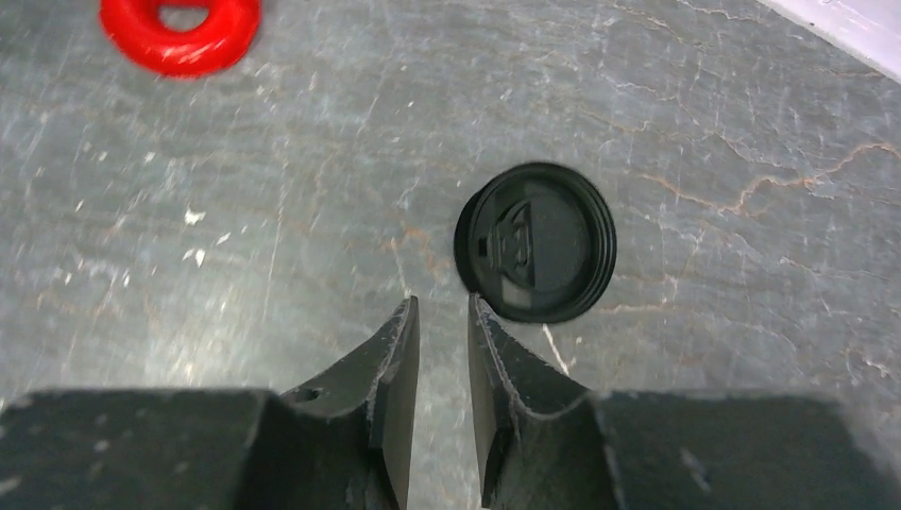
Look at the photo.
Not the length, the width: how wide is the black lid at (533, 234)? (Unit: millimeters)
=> To fit around the black lid at (533, 234), the fingers should spread 96 millimeters.
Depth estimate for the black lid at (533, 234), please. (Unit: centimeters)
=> In camera coordinates, the black lid at (533, 234) has a depth of 26.9 centimeters.
